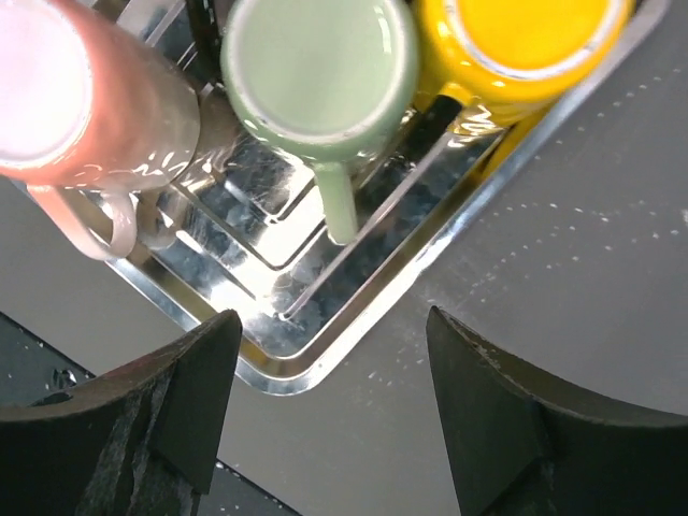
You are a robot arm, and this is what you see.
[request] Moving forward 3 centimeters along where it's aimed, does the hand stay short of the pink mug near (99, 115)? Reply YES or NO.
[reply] YES
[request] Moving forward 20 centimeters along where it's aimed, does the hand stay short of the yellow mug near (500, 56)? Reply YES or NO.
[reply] NO
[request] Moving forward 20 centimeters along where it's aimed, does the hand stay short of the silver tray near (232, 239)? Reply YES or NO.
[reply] NO
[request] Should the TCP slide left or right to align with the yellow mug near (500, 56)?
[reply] Right
